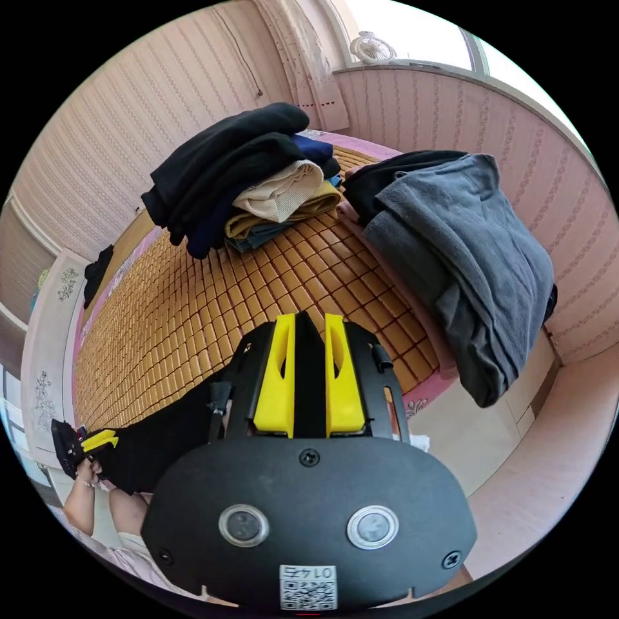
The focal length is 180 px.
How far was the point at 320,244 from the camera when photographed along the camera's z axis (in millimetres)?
314

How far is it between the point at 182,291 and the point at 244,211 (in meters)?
0.26

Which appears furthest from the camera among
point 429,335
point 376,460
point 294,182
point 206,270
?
point 206,270

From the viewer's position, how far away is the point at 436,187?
15.9 cm

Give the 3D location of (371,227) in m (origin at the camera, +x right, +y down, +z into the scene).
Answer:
(0.069, -0.100, 0.186)

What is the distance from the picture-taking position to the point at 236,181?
210 millimetres

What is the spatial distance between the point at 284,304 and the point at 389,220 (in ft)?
0.62

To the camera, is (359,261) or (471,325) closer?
(471,325)

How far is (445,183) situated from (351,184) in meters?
0.13

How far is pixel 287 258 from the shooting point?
12.56 inches

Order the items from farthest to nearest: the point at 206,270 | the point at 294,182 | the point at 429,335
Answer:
the point at 206,270, the point at 294,182, the point at 429,335

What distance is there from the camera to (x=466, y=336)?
0.450 feet

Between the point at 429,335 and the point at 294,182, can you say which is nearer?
the point at 429,335

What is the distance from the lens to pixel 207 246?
0.904 feet

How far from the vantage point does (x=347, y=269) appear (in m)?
0.28

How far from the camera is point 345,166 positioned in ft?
1.40

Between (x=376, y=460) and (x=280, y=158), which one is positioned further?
(x=280, y=158)

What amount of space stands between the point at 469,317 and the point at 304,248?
27.6 cm

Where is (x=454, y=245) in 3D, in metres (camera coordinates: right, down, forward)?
(0.141, -0.070, 0.138)

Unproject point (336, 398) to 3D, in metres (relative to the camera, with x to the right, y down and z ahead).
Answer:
(0.010, 0.032, 0.067)

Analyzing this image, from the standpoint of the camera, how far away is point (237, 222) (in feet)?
0.94

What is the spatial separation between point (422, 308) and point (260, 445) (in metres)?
0.24

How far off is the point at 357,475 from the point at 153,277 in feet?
2.29
